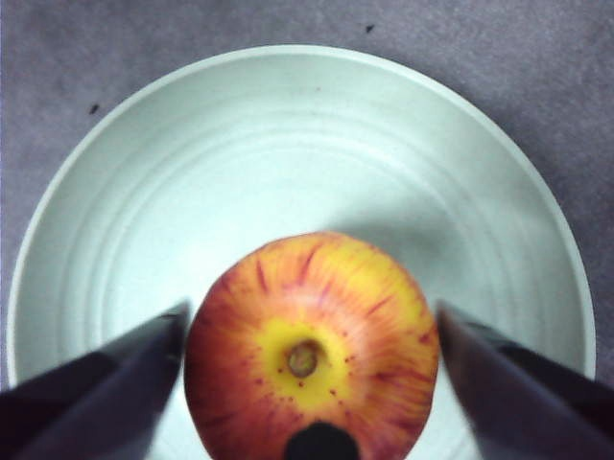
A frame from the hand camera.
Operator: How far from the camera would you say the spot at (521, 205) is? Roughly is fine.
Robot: Maybe 6 in.
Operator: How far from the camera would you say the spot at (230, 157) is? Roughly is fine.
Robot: Maybe 7 in.
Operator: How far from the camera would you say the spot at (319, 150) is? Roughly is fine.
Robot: Maybe 7 in.
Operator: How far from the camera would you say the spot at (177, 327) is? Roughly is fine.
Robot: Maybe 5 in.
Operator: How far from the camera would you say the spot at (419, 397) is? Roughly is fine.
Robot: Maybe 4 in.
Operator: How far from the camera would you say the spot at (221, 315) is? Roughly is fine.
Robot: Maybe 4 in.
